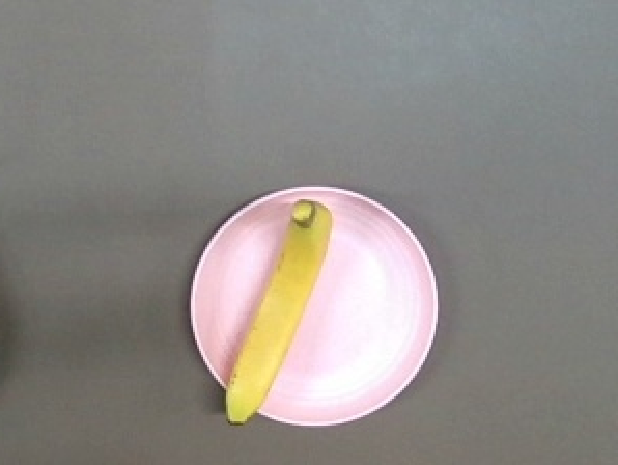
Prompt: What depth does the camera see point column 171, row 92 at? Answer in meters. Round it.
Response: 0.63m

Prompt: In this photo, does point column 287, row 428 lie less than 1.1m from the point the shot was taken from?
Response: yes

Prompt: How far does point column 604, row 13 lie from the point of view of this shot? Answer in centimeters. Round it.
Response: 64cm

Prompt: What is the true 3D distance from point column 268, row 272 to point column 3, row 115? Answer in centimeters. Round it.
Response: 25cm

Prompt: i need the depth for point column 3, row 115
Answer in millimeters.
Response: 632mm

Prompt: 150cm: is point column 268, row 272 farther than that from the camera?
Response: no

